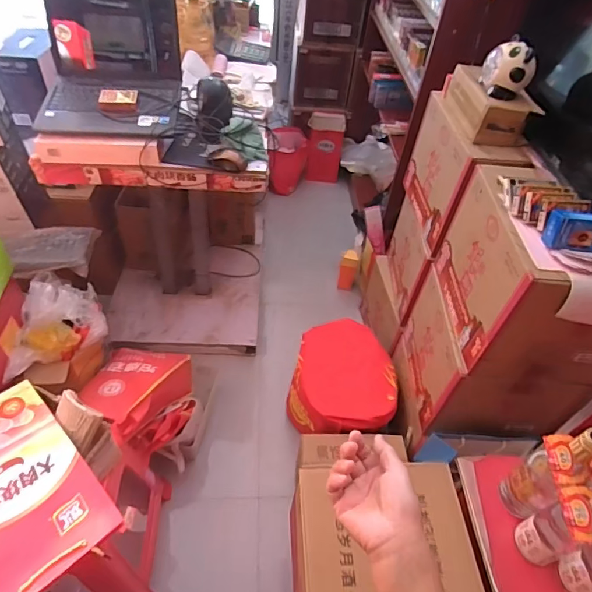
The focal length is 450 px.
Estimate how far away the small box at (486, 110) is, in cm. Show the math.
Edges: (443, 88), (521, 142)
Actual span ≈ 24.2 cm
Apparent span = sqrt((521 - 443)^2 + (142 - 88)^2) = 95 px
Distance from the camera = focal length * actual span / apparent span = 450 * 24.2 / 95 = 114.6 cm
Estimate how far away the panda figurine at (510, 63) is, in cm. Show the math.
Edges: (532, 47), (486, 93)
Actual span ≈ 15.2 cm
Apparent span = sqrt((532 - 486)^2 + (93 - 47)^2) = 65 px
Distance from the camera = focal length * actual span / apparent span = 450 * 15.2 / 65 = 105.2 cm
